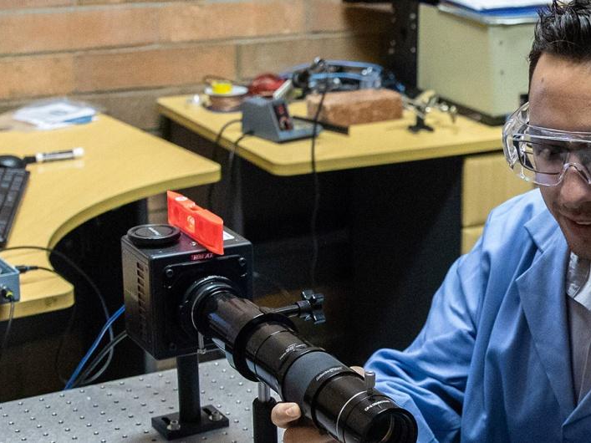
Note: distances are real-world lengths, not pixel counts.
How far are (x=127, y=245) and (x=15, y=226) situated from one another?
101 cm

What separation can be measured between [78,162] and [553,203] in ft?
4.84

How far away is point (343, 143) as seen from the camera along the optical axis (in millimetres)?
2712

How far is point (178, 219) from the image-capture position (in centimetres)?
125

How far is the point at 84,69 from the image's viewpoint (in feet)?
10.6

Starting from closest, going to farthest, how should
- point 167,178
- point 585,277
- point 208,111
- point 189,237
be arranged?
point 189,237 → point 585,277 → point 167,178 → point 208,111

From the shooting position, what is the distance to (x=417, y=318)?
9.84ft

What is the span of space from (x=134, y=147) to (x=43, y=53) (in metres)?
0.57

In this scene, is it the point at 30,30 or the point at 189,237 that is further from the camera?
the point at 30,30

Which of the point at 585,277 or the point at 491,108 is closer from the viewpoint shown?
the point at 585,277

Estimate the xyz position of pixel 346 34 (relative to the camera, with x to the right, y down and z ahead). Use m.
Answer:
(0.14, -0.50, 3.44)

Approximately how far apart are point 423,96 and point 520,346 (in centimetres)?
158

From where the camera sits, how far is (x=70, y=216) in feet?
7.31

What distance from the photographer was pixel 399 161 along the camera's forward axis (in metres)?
2.70

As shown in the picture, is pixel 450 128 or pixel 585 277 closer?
pixel 585 277

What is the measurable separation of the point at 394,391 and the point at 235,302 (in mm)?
376

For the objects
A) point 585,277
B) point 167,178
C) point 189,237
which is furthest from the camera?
point 167,178

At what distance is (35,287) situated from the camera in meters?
1.89

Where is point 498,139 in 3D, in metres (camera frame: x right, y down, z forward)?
(0.44, -0.18, 2.74)

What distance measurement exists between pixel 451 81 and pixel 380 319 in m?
0.63

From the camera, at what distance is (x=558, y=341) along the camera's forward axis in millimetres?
1430

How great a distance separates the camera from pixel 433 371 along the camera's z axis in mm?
1538

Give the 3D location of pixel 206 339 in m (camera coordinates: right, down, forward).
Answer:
(-0.08, 0.11, 1.18)
